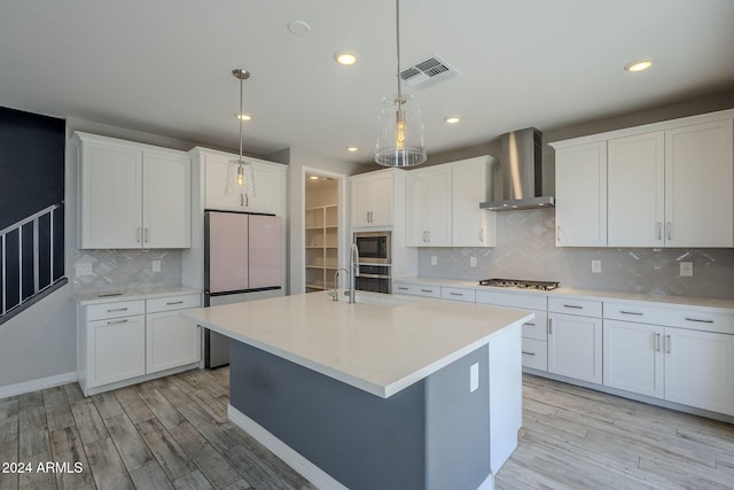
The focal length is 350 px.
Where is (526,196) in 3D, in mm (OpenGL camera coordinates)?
(1693, 510, -3734)

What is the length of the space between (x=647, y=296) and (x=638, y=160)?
3.91ft

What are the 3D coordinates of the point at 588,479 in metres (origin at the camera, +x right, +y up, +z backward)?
(1.26, -1.33, -2.00)

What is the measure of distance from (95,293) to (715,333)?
208 inches

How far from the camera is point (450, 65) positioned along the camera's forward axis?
2.39 m

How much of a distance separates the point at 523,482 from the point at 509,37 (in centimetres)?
257

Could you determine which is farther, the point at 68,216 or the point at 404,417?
the point at 68,216

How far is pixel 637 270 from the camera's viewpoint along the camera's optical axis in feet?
10.9

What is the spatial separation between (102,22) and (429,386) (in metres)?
2.54

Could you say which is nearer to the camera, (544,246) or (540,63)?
(540,63)

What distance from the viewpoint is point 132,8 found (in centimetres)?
183

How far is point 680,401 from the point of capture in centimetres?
272

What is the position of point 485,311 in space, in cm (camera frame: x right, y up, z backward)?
(75, -42, -223)

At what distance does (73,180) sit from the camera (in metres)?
3.40

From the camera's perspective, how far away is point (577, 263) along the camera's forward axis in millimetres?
3676

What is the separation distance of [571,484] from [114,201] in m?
4.23

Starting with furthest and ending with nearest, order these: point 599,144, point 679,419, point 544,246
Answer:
point 544,246
point 599,144
point 679,419

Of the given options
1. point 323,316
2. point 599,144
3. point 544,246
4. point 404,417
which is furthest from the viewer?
point 544,246

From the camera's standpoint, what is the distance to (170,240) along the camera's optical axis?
375cm

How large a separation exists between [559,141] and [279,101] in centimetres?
272

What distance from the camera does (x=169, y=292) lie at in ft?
11.7

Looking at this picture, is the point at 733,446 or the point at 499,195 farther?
the point at 499,195

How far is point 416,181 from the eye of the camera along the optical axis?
15.5 ft
